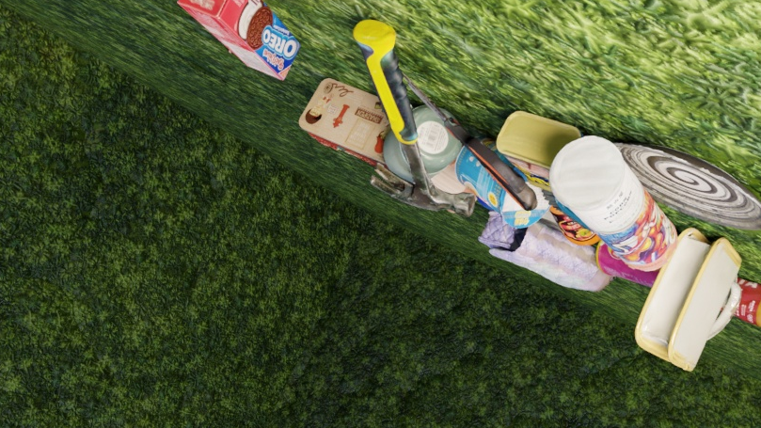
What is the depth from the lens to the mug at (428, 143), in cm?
110.5
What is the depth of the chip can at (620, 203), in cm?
86.2
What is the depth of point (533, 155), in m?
0.890
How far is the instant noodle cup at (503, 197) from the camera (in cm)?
108.7
